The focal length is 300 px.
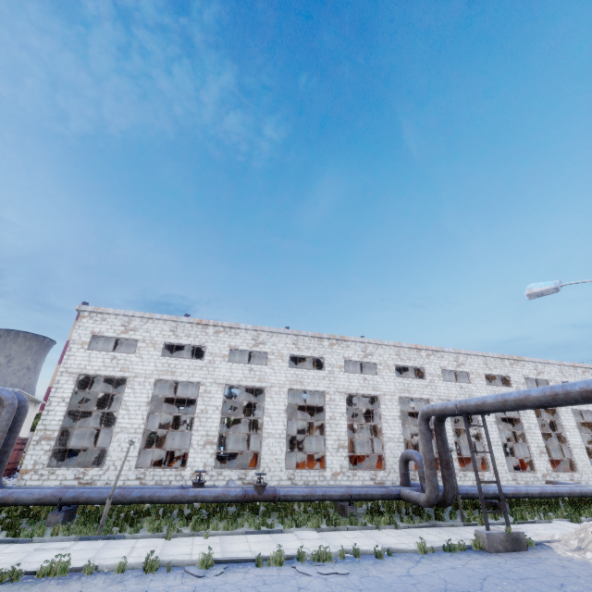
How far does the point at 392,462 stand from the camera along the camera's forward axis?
21.2m

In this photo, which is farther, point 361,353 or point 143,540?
point 361,353

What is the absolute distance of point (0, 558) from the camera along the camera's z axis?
9.08 metres

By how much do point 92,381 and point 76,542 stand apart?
14.8 m

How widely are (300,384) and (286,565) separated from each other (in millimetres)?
12842

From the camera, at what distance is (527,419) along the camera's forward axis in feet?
84.4

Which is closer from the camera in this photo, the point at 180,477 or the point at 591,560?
the point at 591,560

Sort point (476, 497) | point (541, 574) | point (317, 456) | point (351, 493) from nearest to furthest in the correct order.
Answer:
point (541, 574), point (351, 493), point (476, 497), point (317, 456)

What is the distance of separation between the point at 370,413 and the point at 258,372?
81.8 feet

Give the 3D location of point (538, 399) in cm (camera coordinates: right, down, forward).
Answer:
(824, 350, 1004)

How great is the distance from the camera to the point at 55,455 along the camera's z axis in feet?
61.6

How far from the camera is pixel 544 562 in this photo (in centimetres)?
1005

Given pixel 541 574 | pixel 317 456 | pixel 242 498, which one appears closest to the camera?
pixel 541 574

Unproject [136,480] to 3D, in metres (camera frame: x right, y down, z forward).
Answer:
(-9.20, 10.64, 17.06)

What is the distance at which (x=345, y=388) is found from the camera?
22.7m

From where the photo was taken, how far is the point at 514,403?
10.9m

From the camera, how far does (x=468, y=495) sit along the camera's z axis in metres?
17.2

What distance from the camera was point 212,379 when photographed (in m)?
20.4

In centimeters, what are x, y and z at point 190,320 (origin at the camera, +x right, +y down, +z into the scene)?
(-769, 178, 2148)

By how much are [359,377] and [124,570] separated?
17952 mm

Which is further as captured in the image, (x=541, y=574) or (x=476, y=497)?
(x=476, y=497)

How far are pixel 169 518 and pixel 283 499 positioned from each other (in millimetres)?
5269

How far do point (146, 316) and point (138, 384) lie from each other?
4566 mm
